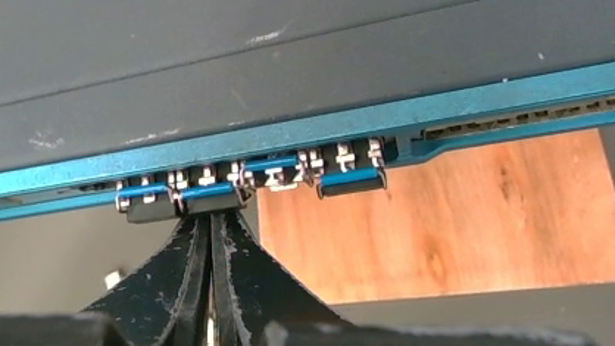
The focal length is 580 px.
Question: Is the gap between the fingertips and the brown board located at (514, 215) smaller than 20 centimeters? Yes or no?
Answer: No

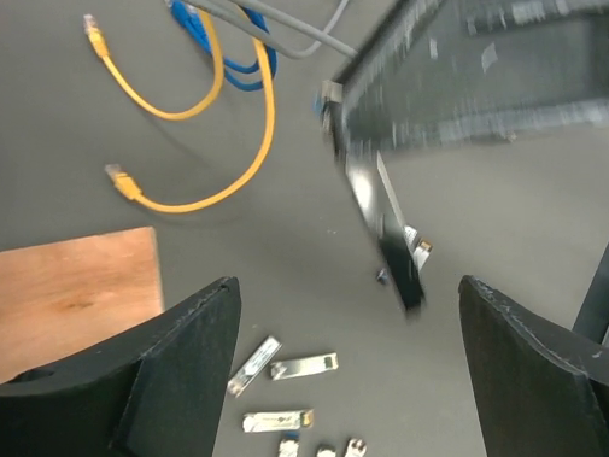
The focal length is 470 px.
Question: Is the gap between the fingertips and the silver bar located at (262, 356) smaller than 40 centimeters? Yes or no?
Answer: Yes

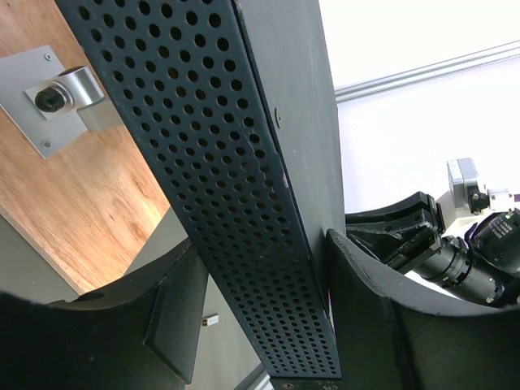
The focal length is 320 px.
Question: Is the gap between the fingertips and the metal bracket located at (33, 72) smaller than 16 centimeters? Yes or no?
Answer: No

